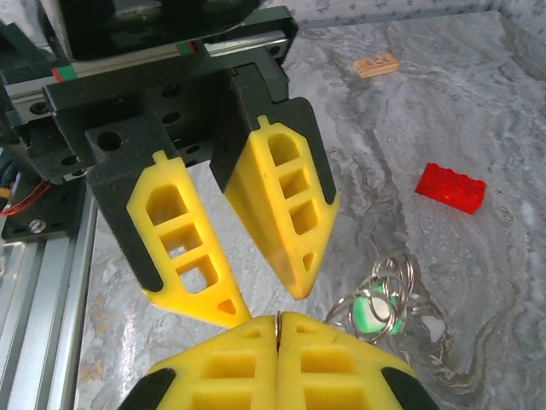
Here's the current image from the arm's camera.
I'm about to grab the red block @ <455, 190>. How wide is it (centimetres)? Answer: approximately 3.3 centimetres
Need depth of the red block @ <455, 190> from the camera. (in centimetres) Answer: approximately 34.2 centimetres
